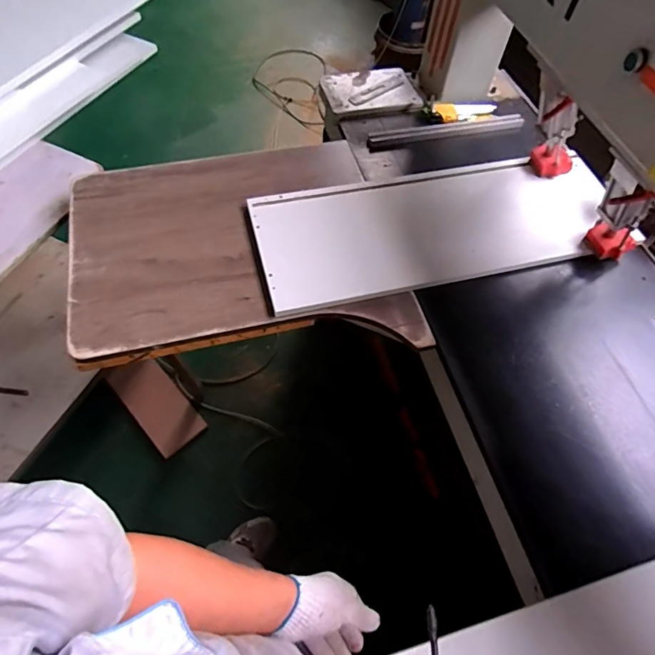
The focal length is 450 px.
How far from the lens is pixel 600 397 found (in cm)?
81.2

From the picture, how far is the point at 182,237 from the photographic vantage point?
0.92m

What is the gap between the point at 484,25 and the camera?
105.4 cm

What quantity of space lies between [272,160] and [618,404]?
870mm

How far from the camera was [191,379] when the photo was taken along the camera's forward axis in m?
1.56

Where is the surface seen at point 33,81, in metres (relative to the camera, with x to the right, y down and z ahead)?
(-0.725, -0.606, 1.100)

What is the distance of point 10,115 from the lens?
3.484ft

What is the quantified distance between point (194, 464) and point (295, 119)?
1.87 m

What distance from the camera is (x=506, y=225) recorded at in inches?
38.83

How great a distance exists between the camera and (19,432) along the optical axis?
4.421 feet

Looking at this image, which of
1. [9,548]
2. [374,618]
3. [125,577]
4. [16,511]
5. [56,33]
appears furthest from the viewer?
[56,33]

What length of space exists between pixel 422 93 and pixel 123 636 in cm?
135.8

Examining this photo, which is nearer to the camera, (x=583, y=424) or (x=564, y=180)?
(x=583, y=424)

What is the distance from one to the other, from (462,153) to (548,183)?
0.23 metres

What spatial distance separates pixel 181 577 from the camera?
18.33 inches

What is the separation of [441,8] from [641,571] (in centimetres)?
128.0

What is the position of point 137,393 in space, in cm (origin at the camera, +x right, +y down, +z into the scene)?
(-65.0, 22.5, 152.6)

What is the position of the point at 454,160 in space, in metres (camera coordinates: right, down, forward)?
(0.329, -0.433, 1.155)

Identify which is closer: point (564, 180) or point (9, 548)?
point (9, 548)

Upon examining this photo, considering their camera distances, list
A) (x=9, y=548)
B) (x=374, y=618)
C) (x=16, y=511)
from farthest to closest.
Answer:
(x=374, y=618) > (x=16, y=511) > (x=9, y=548)

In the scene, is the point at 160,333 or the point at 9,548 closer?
the point at 9,548

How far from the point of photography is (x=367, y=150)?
1119mm

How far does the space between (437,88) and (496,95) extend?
17.3 centimetres
